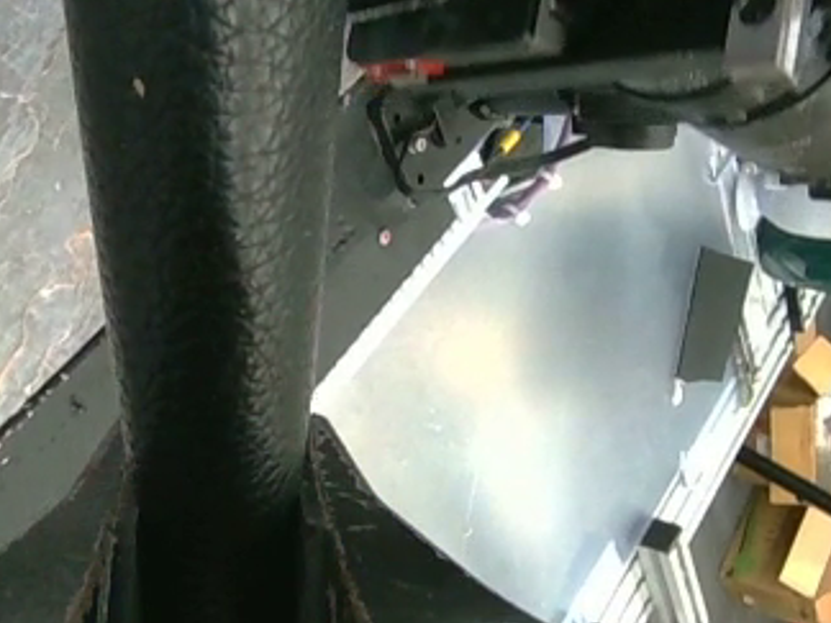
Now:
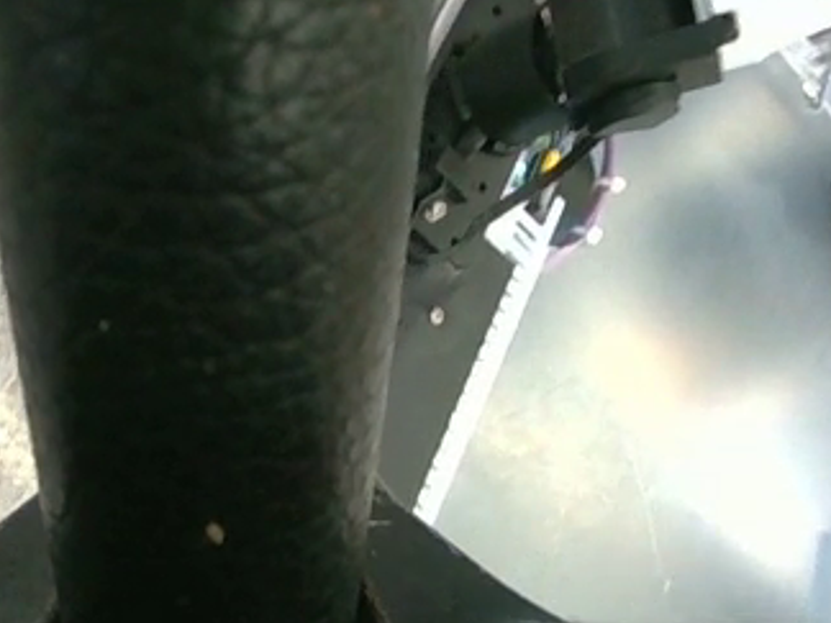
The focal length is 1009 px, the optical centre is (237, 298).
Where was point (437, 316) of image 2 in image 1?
[384, 238]
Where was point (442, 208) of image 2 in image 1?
[423, 145]
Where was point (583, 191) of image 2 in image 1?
[527, 176]
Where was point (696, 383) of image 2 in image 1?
[548, 374]
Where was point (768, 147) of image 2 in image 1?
[668, 198]
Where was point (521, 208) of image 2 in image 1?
[476, 175]
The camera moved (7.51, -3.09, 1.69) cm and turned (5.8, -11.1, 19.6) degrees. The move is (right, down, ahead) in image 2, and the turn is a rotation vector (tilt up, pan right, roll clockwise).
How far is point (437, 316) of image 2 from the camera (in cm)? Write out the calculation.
Match in image 1: (384, 238)
Lens distortion: small
With the camera's turn undone = (384, 238) rotated by (-5.8, 11.1, -19.6) degrees = (575, 256)
Shift in x = 575 - 437 = 138 px
Pixels from centre = 575 - 237 = 338 px
Depth = (focal length * move right - pixels from centre * move ahead) / shift = (1009 * 7.51 - 338 * 1.69) / 138 = (7577.59 - 571.22) / 138 = 7006.37 / 138 = 50.8 cm
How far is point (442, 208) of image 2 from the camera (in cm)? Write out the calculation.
Match in image 1: (423, 145)
Lens distortion: small
With the camera's turn undone = (423, 145) rotated by (-5.8, 11.1, -19.6) degrees = (579, 152)
Shift in x = 579 - 442 = 137 px
Pixels from centre = 579 - 237 = 342 px
Depth = (focal length * move right - pixels from centre * move ahead) / shift = (1009 * 7.51 - 342 * 1.69) / 137 = (7577.59 - 577.98) / 137 = 6999.61 / 137 = 51.1 cm
